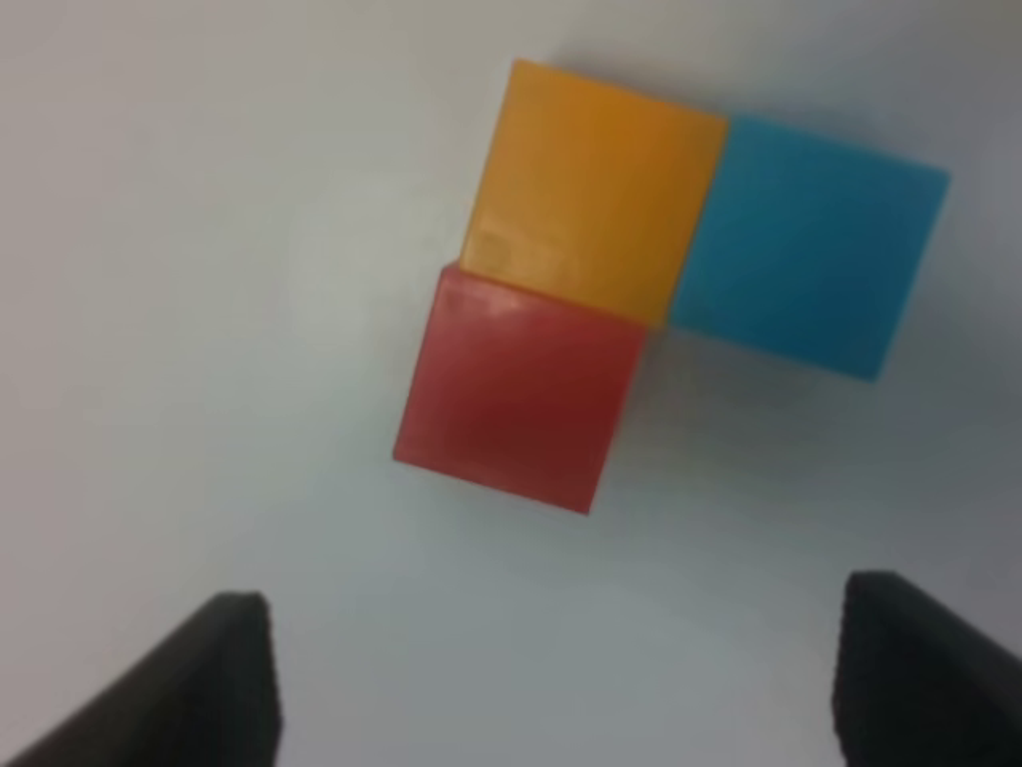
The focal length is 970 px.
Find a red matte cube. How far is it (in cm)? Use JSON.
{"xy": [519, 389], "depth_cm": 18.7}
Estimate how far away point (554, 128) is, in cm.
17.5
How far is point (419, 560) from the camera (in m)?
0.24
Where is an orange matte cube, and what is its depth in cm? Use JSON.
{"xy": [599, 187], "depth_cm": 17.7}
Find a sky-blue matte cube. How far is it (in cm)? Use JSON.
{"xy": [807, 243], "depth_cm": 17.8}
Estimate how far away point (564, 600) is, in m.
0.24
